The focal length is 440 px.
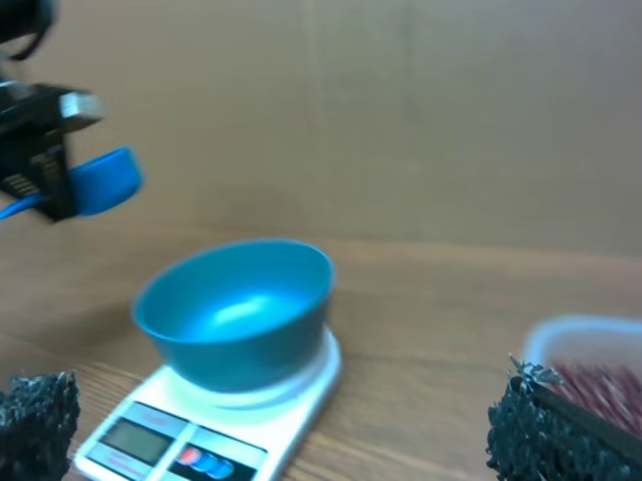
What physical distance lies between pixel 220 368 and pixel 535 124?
462 mm

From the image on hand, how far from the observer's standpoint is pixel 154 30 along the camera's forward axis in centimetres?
70.2

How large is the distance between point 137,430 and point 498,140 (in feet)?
1.674

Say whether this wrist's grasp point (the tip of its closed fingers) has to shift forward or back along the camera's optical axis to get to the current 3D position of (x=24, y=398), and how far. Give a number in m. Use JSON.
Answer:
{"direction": "back", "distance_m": 0.020}

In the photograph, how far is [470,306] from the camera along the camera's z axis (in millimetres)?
478

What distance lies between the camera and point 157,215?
0.865 meters

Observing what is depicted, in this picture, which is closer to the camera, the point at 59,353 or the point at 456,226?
the point at 59,353

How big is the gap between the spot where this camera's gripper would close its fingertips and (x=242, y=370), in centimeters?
22.7

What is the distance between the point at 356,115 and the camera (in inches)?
24.37

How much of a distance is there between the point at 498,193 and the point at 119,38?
0.673m

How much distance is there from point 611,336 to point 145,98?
2.494 feet

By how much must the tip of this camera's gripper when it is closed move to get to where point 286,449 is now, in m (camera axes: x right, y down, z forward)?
(-0.018, 0.112, 0.208)

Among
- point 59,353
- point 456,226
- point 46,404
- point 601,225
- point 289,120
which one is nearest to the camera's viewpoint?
point 46,404

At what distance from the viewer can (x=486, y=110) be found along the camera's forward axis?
0.550 meters

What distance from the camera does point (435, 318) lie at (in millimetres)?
463

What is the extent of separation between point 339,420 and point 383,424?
0.034 meters

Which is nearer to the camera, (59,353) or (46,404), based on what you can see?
(46,404)

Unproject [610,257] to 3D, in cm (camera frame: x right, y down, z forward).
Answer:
(35.0, 2.0, 54.7)

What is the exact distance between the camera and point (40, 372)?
442 mm

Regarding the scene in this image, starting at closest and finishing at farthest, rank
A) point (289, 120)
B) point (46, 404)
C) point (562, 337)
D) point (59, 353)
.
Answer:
point (46, 404) < point (562, 337) < point (59, 353) < point (289, 120)

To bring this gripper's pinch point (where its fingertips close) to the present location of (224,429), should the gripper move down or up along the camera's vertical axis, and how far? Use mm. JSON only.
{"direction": "down", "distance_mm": 107}

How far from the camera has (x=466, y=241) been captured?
622 mm

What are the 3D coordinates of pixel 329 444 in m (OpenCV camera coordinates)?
(0.006, 0.153, 0.326)

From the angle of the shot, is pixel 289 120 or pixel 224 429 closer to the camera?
pixel 224 429

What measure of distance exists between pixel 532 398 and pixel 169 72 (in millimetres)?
771

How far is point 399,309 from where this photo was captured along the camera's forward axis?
48.6cm

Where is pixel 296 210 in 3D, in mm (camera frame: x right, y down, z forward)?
(-42, -50, 720)
